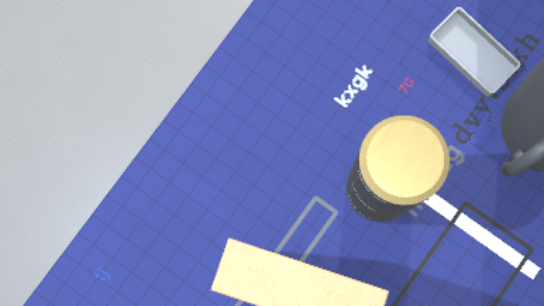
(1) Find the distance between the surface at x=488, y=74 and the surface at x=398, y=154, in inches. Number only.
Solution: 7.2
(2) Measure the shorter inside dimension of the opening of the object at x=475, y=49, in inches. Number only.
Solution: 1.2
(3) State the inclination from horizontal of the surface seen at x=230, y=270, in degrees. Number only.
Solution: 0
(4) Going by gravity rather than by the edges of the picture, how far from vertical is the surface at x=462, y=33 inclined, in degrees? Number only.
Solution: 90
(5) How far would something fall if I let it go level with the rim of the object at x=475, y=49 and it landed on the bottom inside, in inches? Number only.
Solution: 0.3
